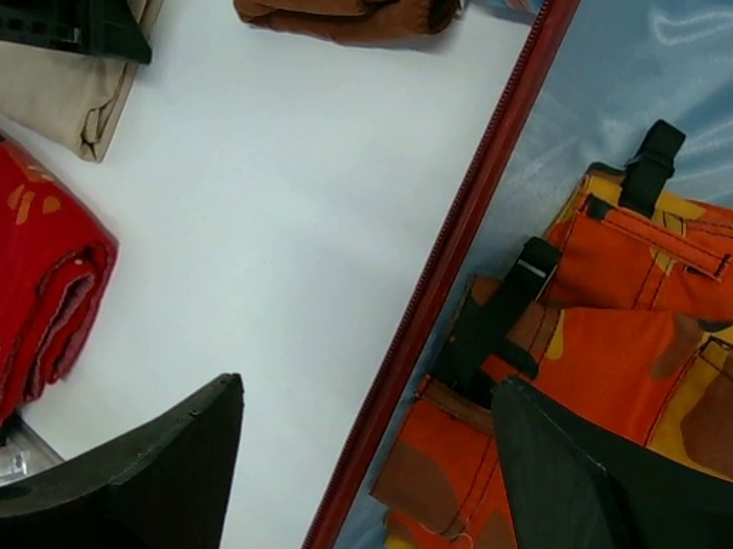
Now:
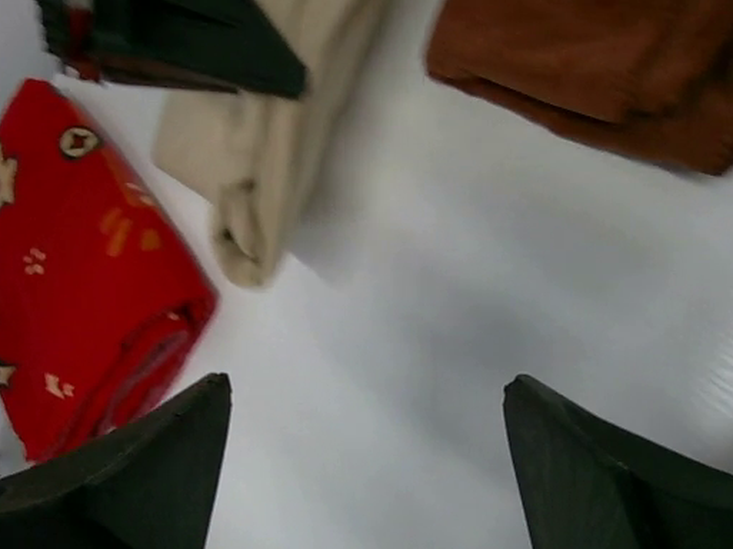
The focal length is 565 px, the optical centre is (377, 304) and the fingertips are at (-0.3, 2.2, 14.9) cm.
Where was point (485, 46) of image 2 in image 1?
out of view
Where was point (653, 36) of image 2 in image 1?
out of view
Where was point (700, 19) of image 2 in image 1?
out of view
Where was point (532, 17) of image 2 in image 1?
out of view
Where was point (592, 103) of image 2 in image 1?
[342, 4]
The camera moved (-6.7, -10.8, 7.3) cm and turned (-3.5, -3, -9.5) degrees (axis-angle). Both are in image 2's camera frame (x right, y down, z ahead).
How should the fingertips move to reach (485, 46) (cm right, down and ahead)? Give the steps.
Same point in image 1: out of view, so can't triangulate
Depth by eye ≈ 26.8 cm
Right of the camera ≈ 5.2 cm
Down from the camera ≈ -12.4 cm
From the fingertips = (right, down, depth) - fingertips = (5.2, -12.4, 26.8) - (-0.3, 2.2, 14.9) = (5.5, -14.6, 11.9) cm
Is that point where the fingertips would close? no
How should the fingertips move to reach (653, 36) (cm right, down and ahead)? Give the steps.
Same point in image 1: out of view, so can't triangulate
Depth by eye ≈ 23.8 cm
Right of the camera ≈ 11.8 cm
Down from the camera ≈ -11.5 cm
From the fingertips = (right, down, depth) - fingertips = (11.8, -11.5, 23.8) - (-0.3, 2.2, 14.9) = (12.1, -13.7, 8.9) cm
Is that point where the fingertips would close? no
